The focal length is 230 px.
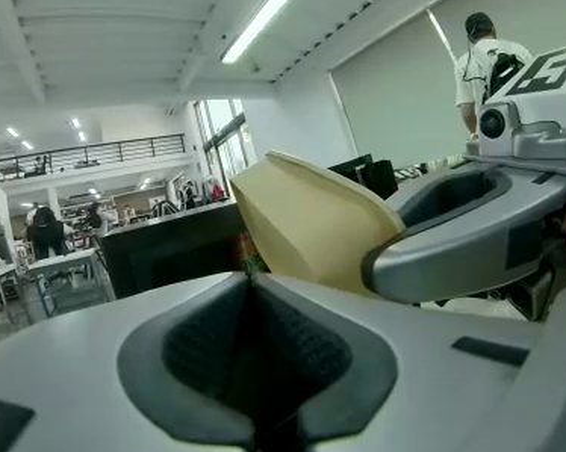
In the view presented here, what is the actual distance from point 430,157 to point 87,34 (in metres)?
4.45

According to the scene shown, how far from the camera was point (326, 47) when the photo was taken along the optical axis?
2.78 meters

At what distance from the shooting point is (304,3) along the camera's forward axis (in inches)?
72.54

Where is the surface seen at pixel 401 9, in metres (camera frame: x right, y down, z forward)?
(1.627, -2.512, 1.879)

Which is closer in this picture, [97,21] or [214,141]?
[97,21]

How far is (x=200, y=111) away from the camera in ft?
13.14

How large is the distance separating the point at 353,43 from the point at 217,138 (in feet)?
10.14

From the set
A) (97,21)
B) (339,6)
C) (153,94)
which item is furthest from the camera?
(153,94)

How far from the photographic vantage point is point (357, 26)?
2.34m

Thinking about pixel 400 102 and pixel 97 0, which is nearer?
pixel 97 0

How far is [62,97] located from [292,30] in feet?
11.02

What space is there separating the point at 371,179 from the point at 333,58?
3423 millimetres

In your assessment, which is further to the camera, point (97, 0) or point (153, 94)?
point (153, 94)

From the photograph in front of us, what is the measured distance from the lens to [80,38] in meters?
1.23

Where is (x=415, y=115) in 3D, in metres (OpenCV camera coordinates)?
(1.845, -1.372, 2.662)

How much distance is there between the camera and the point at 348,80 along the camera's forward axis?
2.95m

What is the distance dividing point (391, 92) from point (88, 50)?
392.3 centimetres

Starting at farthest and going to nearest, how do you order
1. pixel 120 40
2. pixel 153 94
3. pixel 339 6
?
pixel 153 94 > pixel 339 6 > pixel 120 40

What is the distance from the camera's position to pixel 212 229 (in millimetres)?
286

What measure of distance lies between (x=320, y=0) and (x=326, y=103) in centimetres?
157.3

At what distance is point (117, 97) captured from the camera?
2.31m

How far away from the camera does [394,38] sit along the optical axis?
89.10 inches

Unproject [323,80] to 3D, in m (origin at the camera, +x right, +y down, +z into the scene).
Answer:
(0.703, -2.227, 3.088)
